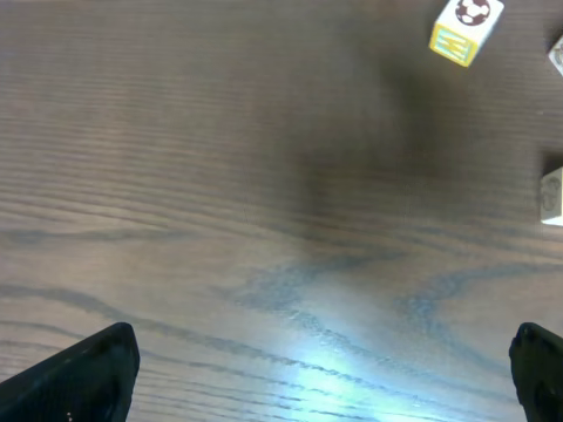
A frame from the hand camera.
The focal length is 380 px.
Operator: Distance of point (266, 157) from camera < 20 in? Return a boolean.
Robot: True
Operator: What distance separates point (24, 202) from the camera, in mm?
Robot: 308 mm
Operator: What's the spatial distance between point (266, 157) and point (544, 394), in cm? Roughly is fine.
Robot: 22 cm
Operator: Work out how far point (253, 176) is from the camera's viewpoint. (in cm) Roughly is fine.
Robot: 27 cm
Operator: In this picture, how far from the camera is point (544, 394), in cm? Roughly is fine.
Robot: 7 cm
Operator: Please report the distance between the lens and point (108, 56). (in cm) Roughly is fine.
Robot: 31 cm
